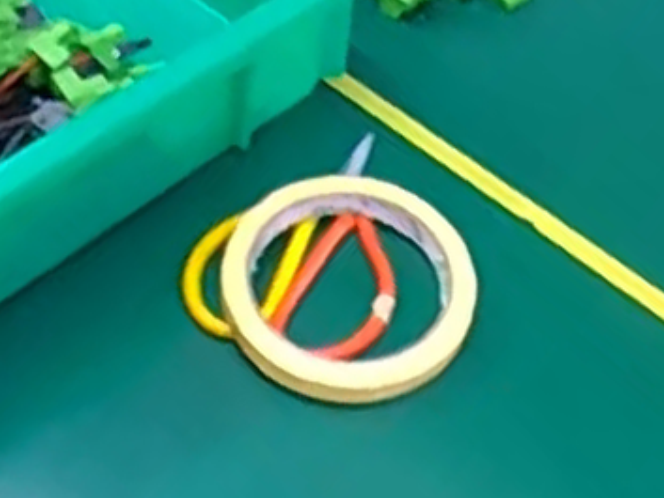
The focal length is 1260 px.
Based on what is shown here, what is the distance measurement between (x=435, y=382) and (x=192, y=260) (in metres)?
0.108

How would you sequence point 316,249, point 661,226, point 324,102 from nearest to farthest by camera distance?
point 316,249
point 324,102
point 661,226

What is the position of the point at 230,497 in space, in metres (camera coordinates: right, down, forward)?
(-0.035, 0.085, 0.437)

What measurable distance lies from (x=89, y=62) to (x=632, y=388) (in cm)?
24.8

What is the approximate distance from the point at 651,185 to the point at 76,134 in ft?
1.580

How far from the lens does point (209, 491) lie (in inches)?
17.28

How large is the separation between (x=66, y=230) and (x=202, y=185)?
0.064m

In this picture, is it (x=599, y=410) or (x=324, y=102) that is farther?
(x=324, y=102)

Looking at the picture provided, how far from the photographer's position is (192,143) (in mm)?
511

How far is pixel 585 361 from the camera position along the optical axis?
47.3 cm

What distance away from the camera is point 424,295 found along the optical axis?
49.0cm

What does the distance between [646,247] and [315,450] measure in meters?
0.429

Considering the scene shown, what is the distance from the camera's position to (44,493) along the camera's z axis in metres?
0.441

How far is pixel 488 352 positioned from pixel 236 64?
145 mm

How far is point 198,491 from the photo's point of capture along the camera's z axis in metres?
0.439

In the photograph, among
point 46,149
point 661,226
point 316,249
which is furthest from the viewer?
point 661,226

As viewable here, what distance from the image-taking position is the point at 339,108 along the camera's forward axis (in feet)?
1.829

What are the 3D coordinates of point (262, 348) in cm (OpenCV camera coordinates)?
(-2.6, 3.7, 46.8)

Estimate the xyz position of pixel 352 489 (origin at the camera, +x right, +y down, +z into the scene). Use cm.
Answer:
(0.7, 8.3, 44.1)

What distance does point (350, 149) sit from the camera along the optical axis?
21.42 inches

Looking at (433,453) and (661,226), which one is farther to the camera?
(661,226)

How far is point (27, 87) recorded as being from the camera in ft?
1.638

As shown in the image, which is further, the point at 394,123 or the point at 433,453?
the point at 394,123
